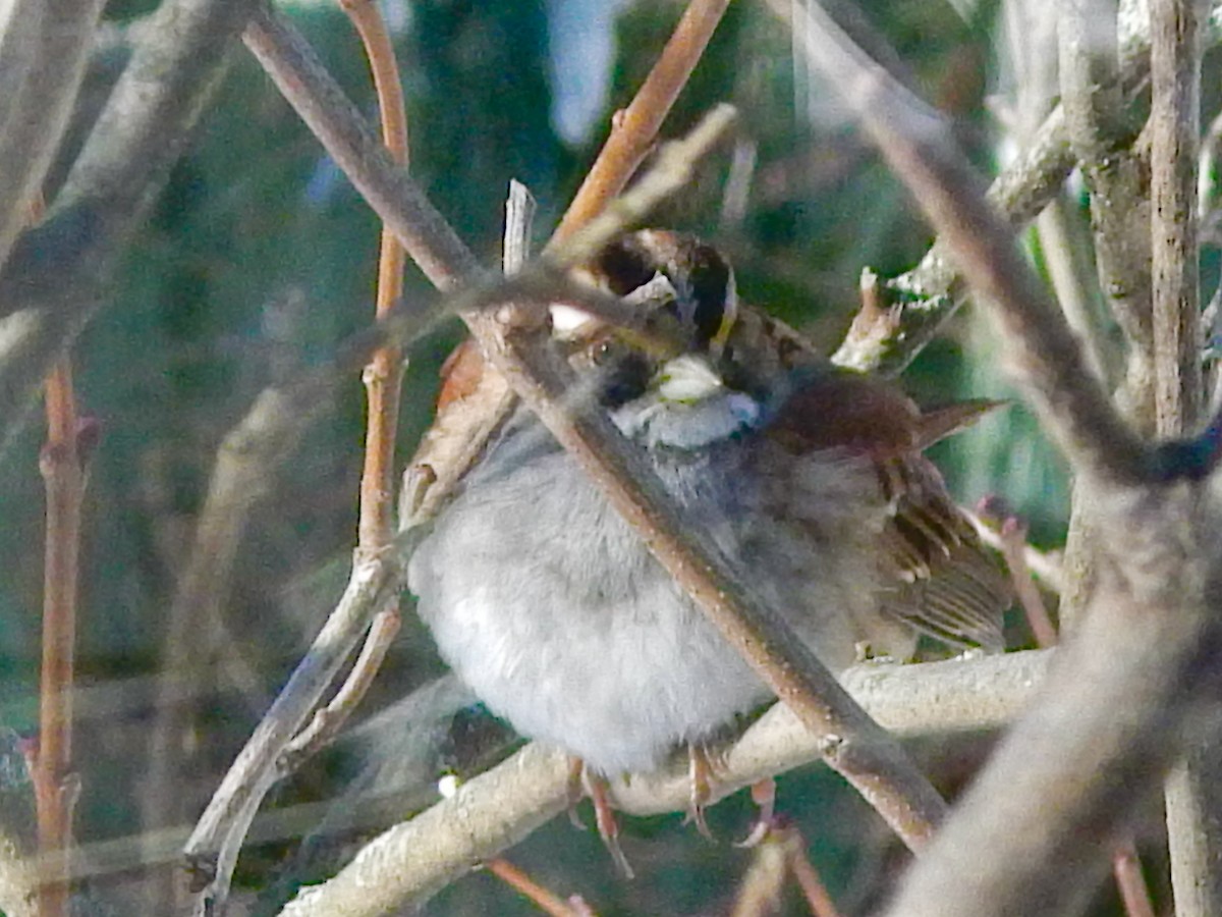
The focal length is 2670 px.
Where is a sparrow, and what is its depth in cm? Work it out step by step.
Position in the image: (745, 494)
Opposite edges: (428, 626), (970, 411)
Size in pixels = √((970 − 428)² + (626 − 411)²) = 583 px
Real size ≈ 9.9 cm
Distance = focal length × real size ÷ size in pixels = 2670 × 9.9 ÷ 583 = 45.3 cm
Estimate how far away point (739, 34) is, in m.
0.61
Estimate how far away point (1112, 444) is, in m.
0.24
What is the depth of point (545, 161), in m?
0.61
